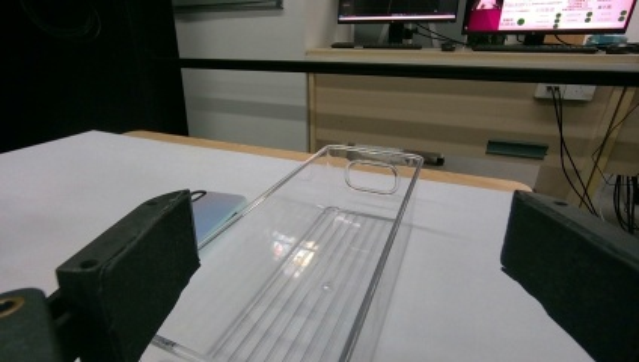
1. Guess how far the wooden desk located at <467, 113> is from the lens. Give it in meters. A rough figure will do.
about 1.3 m
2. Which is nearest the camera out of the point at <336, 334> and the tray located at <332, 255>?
the point at <336, 334>
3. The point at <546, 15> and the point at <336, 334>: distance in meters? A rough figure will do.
about 1.7 m
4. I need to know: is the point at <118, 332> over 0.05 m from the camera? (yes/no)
yes
